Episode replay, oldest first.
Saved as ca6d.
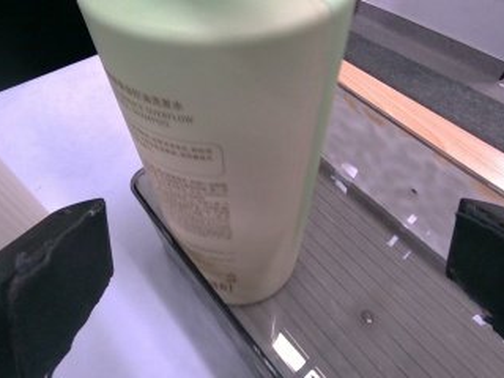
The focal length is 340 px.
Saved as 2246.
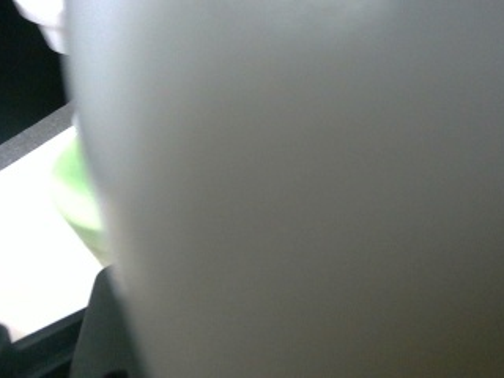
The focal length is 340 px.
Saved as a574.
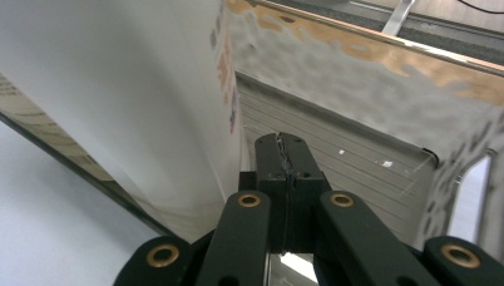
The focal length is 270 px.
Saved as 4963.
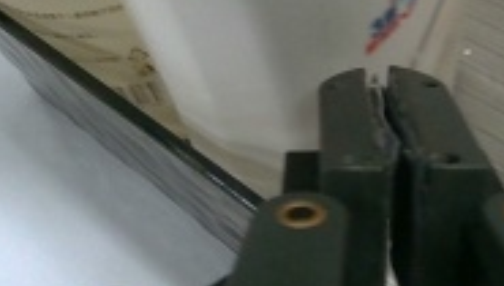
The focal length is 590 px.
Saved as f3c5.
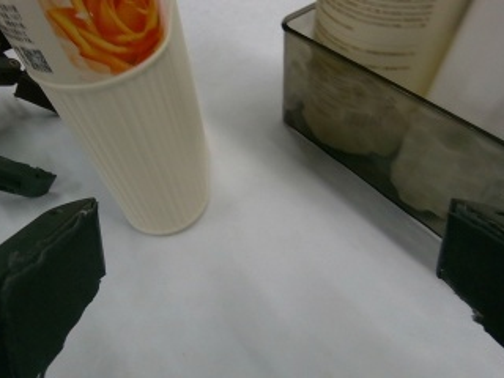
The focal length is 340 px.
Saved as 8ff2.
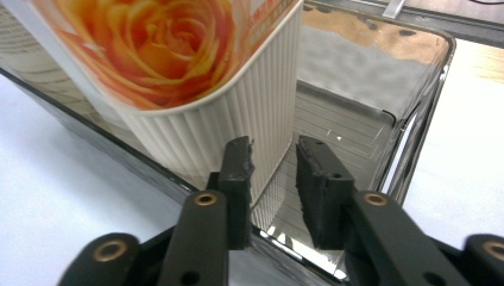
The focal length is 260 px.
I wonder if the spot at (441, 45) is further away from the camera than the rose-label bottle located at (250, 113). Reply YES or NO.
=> YES
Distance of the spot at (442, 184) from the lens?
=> about 178 mm
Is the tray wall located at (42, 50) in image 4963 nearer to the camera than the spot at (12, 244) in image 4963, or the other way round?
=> the tray wall located at (42, 50) in image 4963
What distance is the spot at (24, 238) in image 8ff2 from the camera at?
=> about 181 mm
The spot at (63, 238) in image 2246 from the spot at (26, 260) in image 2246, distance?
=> about 36 mm
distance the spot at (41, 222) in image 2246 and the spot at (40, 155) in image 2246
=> about 108 mm
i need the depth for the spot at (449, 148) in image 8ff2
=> about 192 mm
